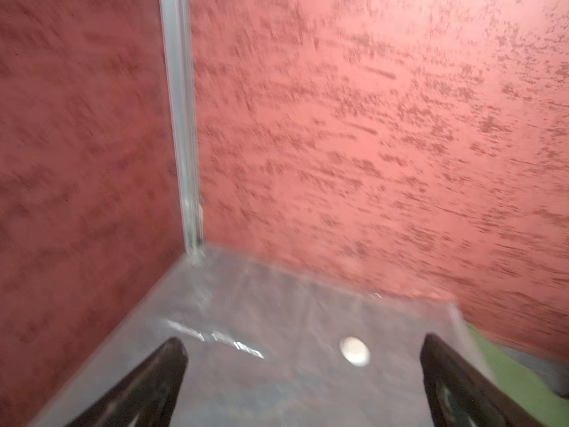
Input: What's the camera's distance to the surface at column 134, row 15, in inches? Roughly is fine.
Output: 15 in
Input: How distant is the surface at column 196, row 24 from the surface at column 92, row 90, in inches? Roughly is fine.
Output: 8 in
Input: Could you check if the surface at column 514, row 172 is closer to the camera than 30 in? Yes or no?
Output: Yes
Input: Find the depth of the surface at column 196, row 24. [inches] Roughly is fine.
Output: 17 in
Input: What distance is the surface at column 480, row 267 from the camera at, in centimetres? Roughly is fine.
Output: 50 cm
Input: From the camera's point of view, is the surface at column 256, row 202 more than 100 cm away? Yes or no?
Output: No
